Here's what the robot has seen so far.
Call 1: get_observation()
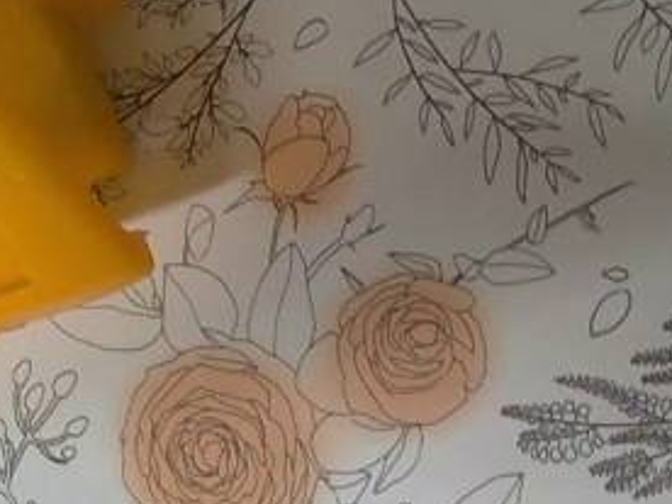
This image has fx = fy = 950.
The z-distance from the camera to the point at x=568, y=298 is 0.15 meters.
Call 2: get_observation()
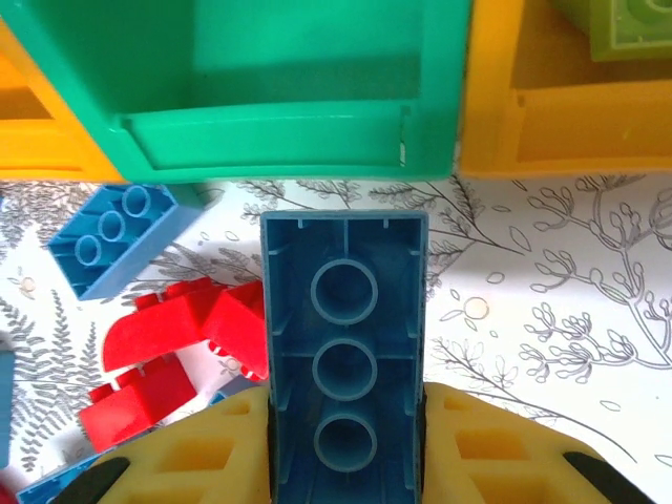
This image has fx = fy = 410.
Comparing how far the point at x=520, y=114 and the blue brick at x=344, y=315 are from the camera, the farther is the point at x=520, y=114.
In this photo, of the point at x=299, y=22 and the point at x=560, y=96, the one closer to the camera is the point at x=560, y=96.
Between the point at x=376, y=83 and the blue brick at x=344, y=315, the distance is 0.11 meters.
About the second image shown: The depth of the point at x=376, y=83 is 0.16 meters.
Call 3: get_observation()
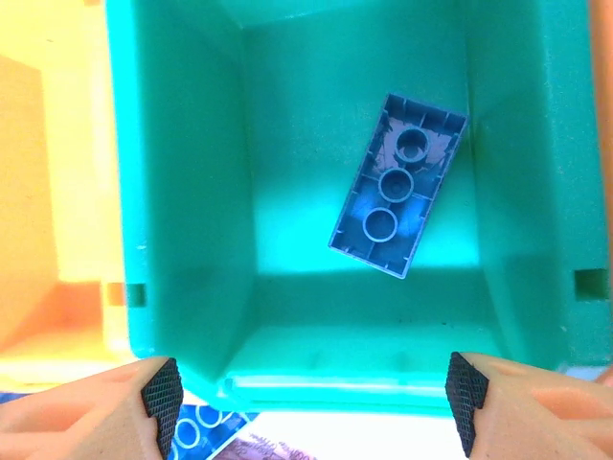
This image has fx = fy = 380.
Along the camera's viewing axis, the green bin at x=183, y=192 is 0.13 meters out.
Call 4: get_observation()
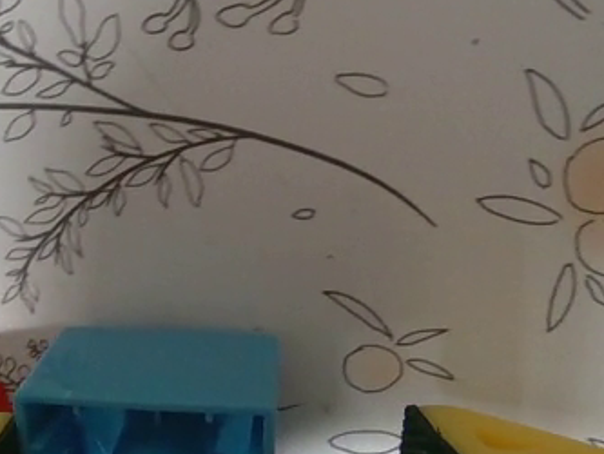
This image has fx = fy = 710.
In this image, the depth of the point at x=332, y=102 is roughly 0.10 meters.
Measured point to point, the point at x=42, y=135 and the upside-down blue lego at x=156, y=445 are 0.05 meters apart.
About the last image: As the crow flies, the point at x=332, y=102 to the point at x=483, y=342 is 0.04 meters.
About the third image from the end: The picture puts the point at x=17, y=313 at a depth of 0.21 meters.
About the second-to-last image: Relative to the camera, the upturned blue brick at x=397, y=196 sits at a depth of 0.15 meters.
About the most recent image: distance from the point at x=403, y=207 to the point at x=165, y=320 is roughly 0.04 meters
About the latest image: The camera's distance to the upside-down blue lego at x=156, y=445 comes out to 0.09 meters.
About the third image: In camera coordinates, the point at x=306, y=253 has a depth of 0.17 meters.
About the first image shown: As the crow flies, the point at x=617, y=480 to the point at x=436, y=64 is 0.08 meters.
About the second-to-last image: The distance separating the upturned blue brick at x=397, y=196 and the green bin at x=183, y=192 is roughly 0.08 meters.
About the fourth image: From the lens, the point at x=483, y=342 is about 0.11 meters away.
